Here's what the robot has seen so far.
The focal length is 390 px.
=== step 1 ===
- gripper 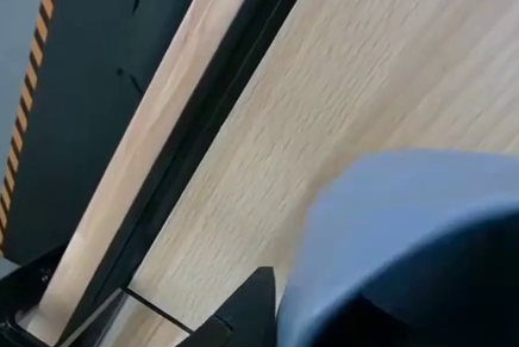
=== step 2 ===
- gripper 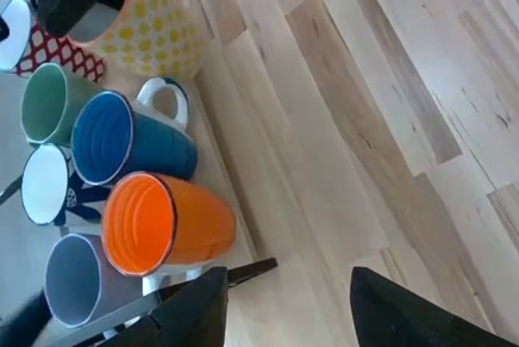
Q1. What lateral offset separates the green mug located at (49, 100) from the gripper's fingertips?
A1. 24.5 cm left

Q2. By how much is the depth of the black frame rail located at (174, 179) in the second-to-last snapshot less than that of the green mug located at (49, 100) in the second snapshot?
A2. 25.8 cm

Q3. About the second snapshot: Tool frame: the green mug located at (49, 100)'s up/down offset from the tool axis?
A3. 3.3 cm up

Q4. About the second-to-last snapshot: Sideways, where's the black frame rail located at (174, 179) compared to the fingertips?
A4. 4.7 cm left

